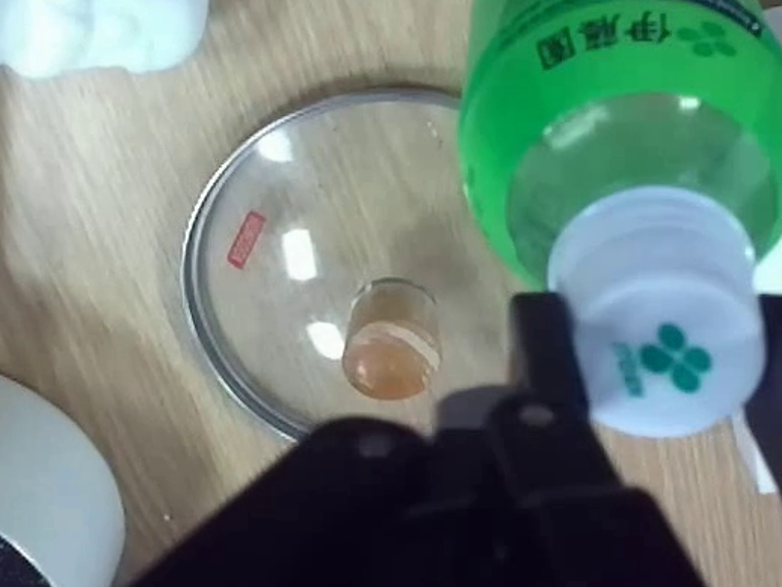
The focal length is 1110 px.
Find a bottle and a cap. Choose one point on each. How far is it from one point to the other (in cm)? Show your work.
Bottle: at (631, 104), depth ≈ 17.6 cm
Cap: at (652, 258), depth ≈ 15.5 cm
Offset in the image plane ≈ 2.4 cm
Depth offset = 17.6 - 15.5 = 2.1 cm
Total distance = √(offset in the image plane² + depth offset²) = √(2.4² + 2.1²) = 3.2 cm
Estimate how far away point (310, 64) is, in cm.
41.1
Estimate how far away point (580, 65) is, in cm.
18.0
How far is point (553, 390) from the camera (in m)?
0.135
